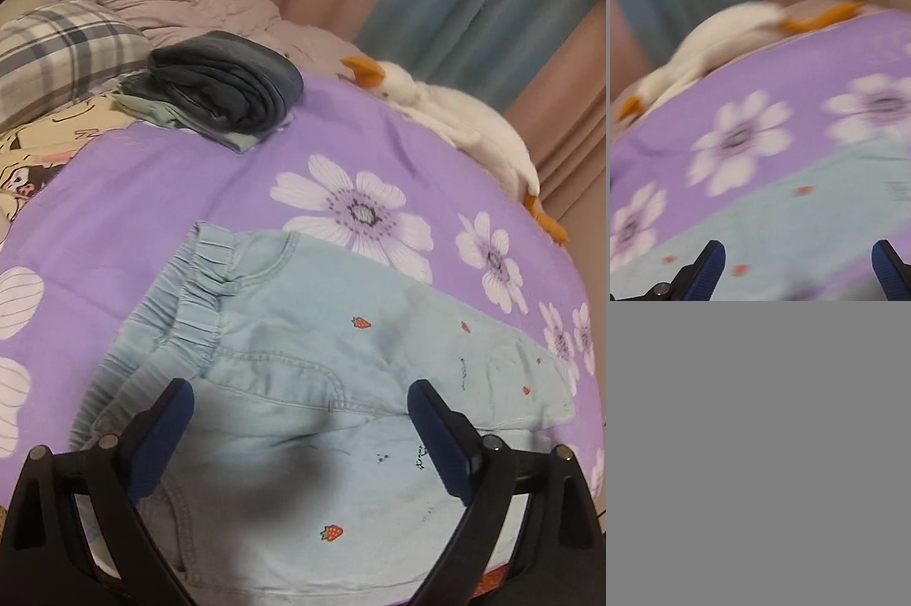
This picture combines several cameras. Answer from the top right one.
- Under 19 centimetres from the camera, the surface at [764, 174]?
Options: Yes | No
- No
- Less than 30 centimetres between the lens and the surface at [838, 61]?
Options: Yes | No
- No
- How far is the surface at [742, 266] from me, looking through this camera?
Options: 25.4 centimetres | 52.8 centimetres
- 25.4 centimetres
